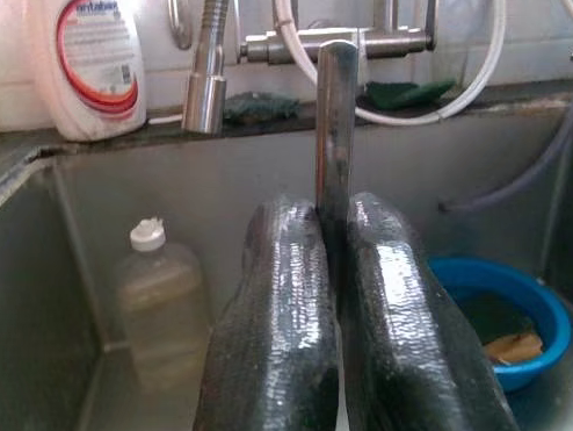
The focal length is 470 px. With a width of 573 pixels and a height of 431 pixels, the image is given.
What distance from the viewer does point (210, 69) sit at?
265 millimetres

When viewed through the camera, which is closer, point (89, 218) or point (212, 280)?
point (89, 218)

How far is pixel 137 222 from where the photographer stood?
437mm

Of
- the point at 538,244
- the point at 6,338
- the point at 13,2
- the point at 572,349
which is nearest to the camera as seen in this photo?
the point at 6,338

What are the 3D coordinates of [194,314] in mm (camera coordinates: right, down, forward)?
(-86, 92, 437)

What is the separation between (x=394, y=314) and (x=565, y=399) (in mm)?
442

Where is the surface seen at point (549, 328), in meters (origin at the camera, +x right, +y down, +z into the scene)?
(0.249, 0.106, 0.435)

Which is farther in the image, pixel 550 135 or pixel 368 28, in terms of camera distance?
pixel 550 135

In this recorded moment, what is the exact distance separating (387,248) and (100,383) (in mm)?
452

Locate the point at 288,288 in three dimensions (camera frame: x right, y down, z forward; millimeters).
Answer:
(0, 10, 66)

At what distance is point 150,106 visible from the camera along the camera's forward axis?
1.510ft

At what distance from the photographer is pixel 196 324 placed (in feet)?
1.47

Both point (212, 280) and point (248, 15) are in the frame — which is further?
point (212, 280)

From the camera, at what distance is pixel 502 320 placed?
472mm

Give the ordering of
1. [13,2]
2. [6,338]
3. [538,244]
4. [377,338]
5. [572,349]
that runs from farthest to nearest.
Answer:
[538,244], [572,349], [13,2], [6,338], [377,338]

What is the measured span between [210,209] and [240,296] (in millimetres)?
381

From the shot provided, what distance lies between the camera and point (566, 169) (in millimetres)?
477

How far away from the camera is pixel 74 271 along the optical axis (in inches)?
16.96

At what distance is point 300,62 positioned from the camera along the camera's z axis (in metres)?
0.40

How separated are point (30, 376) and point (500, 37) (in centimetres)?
51.3

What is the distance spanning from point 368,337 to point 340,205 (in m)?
0.03

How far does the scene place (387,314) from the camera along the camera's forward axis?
6.3 centimetres

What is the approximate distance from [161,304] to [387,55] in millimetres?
308
